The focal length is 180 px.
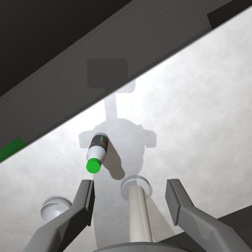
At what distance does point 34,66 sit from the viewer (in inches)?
38.74

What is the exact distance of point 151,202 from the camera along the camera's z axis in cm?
57.4

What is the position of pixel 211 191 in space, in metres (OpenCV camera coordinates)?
(0.266, 0.205, 0.562)

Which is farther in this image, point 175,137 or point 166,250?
point 175,137

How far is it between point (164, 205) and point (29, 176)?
43.7cm

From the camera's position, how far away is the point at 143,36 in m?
1.046

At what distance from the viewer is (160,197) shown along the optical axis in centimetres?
56.7

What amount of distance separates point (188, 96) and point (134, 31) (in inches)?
29.89

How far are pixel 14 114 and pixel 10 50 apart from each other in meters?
0.720

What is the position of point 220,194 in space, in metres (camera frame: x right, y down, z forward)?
(0.294, 0.212, 0.566)

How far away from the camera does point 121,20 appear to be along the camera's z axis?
101.2cm

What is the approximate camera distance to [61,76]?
1.112m

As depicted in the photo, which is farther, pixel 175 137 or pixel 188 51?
pixel 175 137

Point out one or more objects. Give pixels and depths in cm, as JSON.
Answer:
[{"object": "bottle", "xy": [97, 152], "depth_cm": 38.7}, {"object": "bowl", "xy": [53, 208], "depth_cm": 56.9}]

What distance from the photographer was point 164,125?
1.579ft

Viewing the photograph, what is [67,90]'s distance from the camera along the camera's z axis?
1.142m

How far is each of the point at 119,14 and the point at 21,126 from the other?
3.230ft
